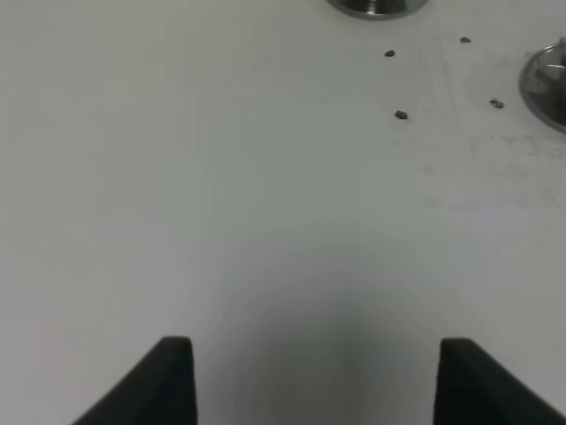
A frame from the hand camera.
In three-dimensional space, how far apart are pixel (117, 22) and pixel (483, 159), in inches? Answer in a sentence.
The distance of pixel (117, 22) from pixel (483, 159) is about 11.3 in.
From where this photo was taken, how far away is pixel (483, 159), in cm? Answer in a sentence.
The camera sees pixel (483, 159) at a depth of 40.1 cm.
